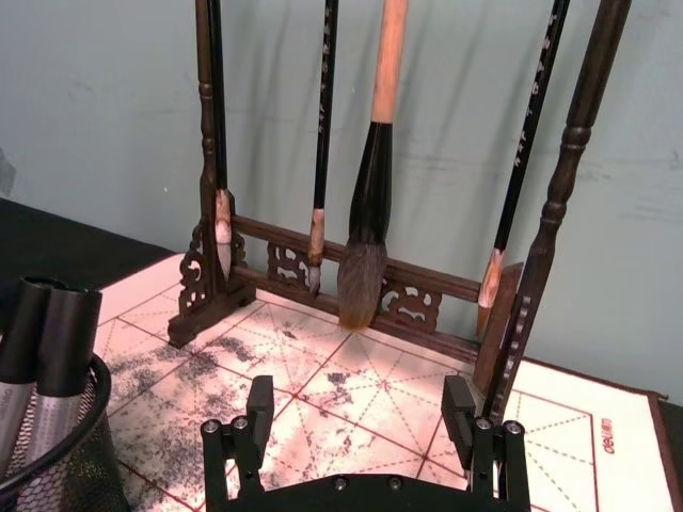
The z-distance from the camera to the surface at <284, 411> is 29.2 cm.
Relative to the camera, the surface at <583, 180> sits at a depth of 31.2 cm.
The Euclidean distance from the surface at <577, 461> to the surface at <415, 60> measures 31.0 cm.
The surface at <577, 461> appears at a camera distance of 26.8 cm.
